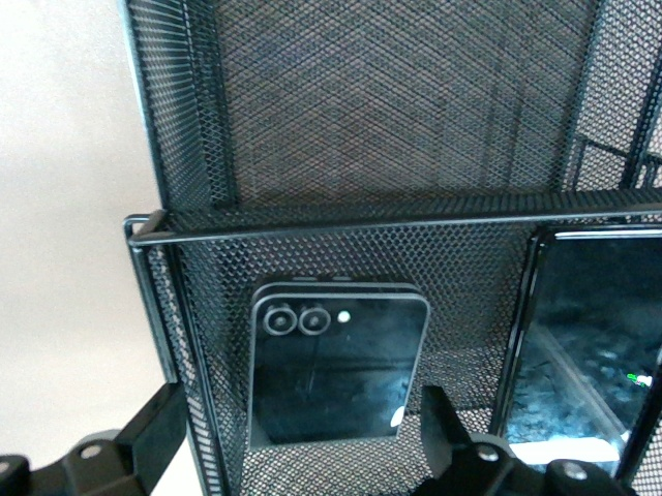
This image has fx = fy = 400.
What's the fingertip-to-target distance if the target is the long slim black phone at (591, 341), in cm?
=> The distance separating the long slim black phone at (591, 341) from the fingertips is 13.5 cm.
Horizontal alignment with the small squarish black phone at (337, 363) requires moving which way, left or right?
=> To bring the tool in line with the small squarish black phone at (337, 363), nudge it right.
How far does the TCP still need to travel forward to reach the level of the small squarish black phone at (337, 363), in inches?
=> Along the tool axis, the small squarish black phone at (337, 363) sits beyond the tool tip by 0.3 in.
